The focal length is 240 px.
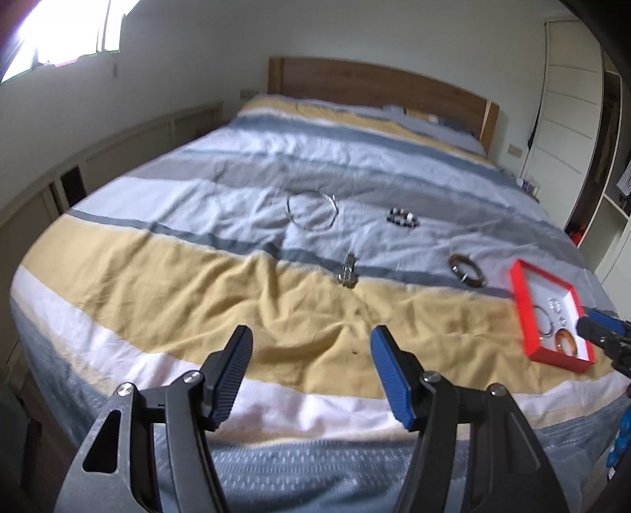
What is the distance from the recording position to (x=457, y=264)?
1.182 feet

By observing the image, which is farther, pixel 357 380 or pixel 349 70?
pixel 349 70

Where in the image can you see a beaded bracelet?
(402, 218)

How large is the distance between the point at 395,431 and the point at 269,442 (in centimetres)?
10.7

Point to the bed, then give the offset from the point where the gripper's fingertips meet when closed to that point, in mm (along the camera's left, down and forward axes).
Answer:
(177, 276), offset (179, -21, 157)

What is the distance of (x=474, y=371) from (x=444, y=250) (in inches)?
9.27

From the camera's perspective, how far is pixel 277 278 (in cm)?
30.7

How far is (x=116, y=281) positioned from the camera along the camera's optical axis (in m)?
0.26

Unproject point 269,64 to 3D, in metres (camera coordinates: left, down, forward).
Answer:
(0.337, -1.573, 1.388)

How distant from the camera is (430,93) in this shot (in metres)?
1.31

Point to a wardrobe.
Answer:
[571,98]

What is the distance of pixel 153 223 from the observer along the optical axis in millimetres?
355

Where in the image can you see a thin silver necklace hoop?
(313, 208)

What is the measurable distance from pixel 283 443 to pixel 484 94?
7.497 feet

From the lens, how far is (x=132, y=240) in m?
0.32

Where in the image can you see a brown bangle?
[467, 270]

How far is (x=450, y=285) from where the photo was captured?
321mm

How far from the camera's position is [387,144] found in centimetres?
95.6

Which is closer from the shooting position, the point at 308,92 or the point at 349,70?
the point at 349,70

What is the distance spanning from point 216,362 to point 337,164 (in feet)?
2.19

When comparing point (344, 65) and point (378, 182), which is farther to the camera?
point (344, 65)

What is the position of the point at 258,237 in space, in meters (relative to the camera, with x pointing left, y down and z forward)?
(0.080, -0.042, 0.352)

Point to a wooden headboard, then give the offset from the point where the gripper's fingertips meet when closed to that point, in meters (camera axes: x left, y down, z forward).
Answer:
[378, 85], offset (-0.489, -1.370, 1.246)
